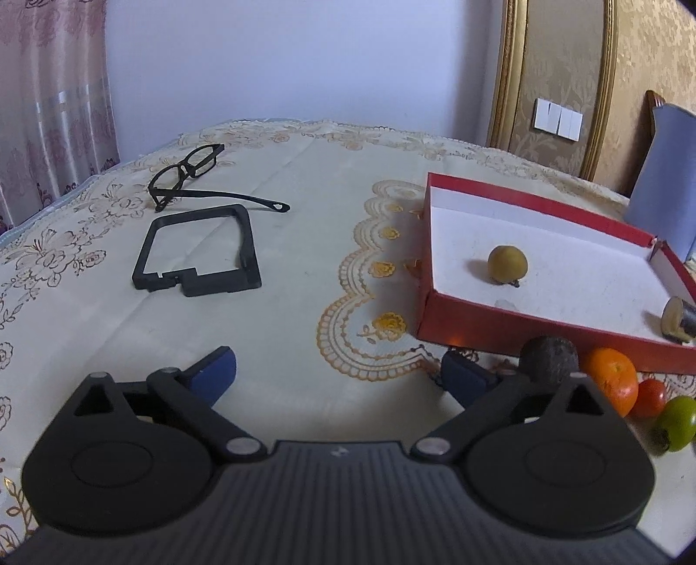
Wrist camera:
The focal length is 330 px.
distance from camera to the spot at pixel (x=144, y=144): 893 mm
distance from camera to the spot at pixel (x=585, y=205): 384 mm
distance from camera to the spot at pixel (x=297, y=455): 58 mm
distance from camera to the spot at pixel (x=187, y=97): 807 mm
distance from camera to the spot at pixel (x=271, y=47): 727 mm
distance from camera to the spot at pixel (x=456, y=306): 149 mm
